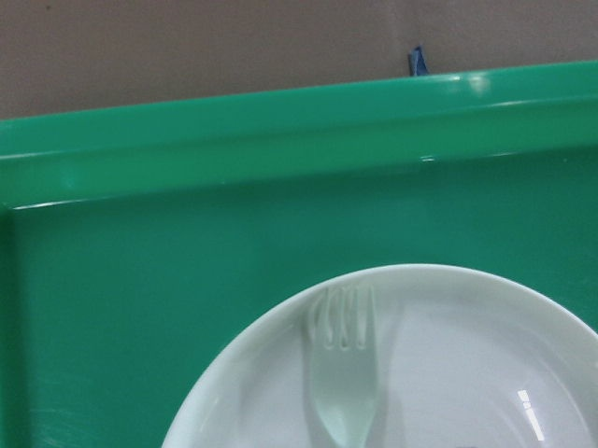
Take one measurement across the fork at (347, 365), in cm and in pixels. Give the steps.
Actual span ≈ 2.7 cm
Opposite edges: (305, 367), (377, 365)
Apparent span = sqrt((377 - 305)^2 + (367 - 365)^2) = 72 px
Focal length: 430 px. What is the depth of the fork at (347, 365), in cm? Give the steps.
Depth = focal length * actual span / apparent span = 430 * 2.7 / 72 = 16.1 cm
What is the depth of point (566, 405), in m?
0.162
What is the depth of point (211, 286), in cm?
17.1
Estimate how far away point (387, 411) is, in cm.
16.2
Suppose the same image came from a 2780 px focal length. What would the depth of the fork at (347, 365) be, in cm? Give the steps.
Depth = focal length * actual span / apparent span = 2780 * 2.7 / 72 = 104.3 cm
